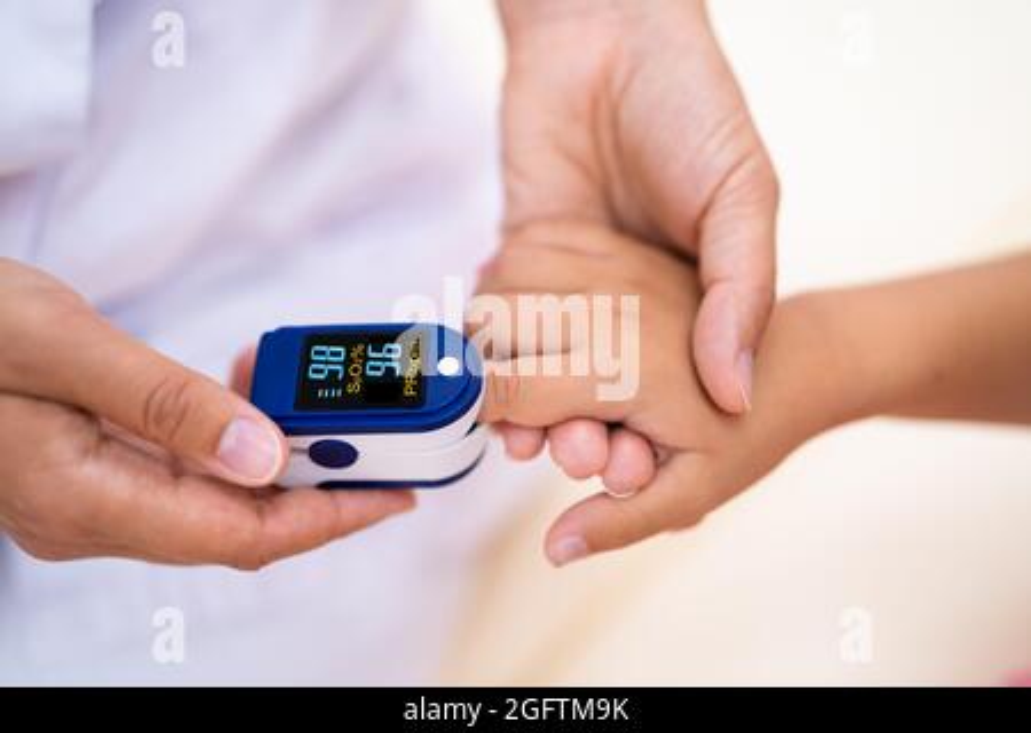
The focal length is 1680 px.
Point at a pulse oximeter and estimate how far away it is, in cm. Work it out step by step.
Position in the image: (372, 404)
Edge pixels: (253, 385), (484, 429)
Size in pixels = √((484 − 253)² + (429 − 385)²) = 235 px
Physical size ≈ 5.5 cm
Depth = focal length × physical size / size in pixels = 1680 × 5.5 / 235 = 39.3 cm
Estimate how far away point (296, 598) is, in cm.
44.2
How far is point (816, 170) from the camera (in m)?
0.551
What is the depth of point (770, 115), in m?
0.558
